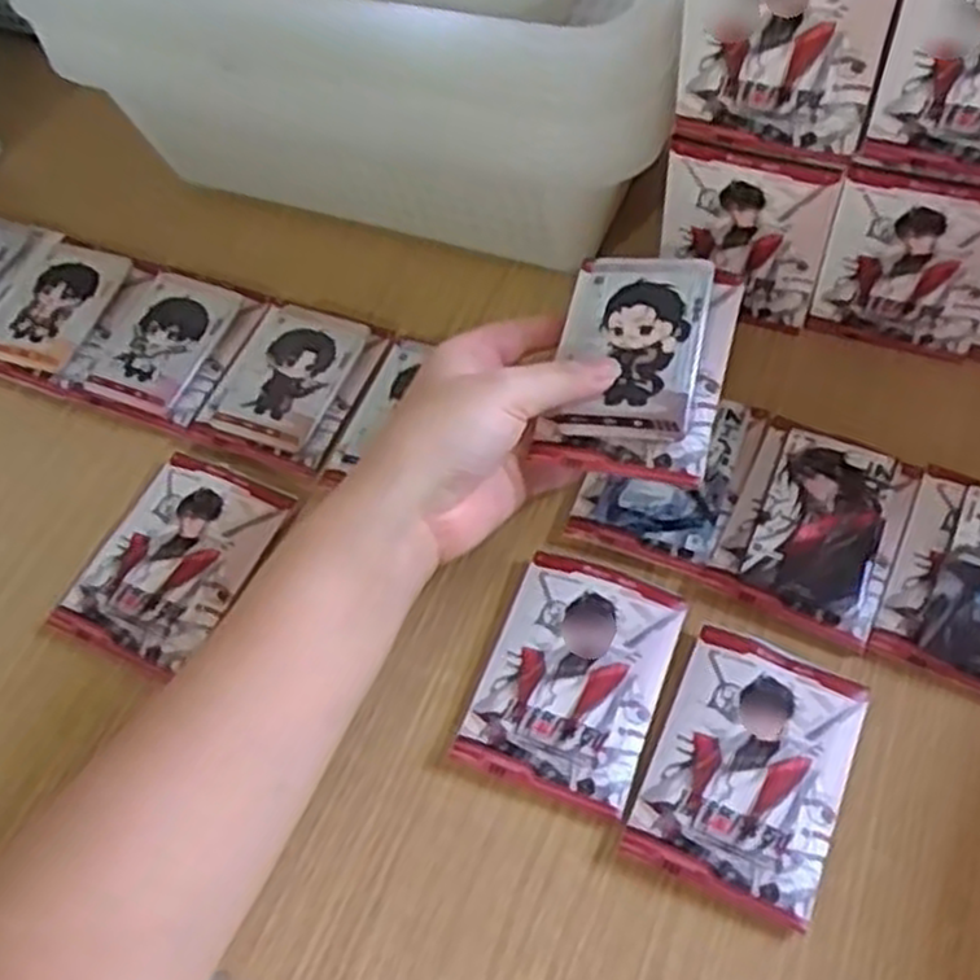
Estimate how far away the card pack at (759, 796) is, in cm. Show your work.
Endpoints: (801, 660), (711, 893)
Actual size ≈ 10.0 cm
Size in pixels = sqrt((801 - 711)^2 + (893 - 660)^2) = 250 px
Focal length ≈ 990 px
Distance from the camera = focal length * actual size / size in pixels = 990 * 10.0 / 250 = 39.6 cm
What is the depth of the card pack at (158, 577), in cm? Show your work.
Endpoints: (240, 474), (110, 649)
Actual size ≈ 10.3 cm
Size in pixels = sqrt((240 - 110)^2 + (649 - 474)^2) = 218 px
Distance from the camera = focal length * actual size / size in pixels = 990 * 10.3 / 218 = 46.8 cm
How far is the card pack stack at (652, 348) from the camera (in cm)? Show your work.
Endpoints: (663, 258), (617, 476)
Actual size ≈ 9.4 cm
Size in pixels = sqrt((663 - 617)^2 + (476 - 258)^2) = 223 px
Distance from the camera = focal length * actual size / size in pixels = 990 * 9.4 / 223 = 41.7 cm
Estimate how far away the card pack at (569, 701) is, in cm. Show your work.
Endpoints: (614, 570), (531, 786)
Actual size ≈ 9.9 cm
Size in pixels = sqrt((614 - 531)^2 + (786 - 570)^2) = 231 px
Distance from the camera = focal length * actual size / size in pixels = 990 * 9.9 / 231 = 42.4 cm
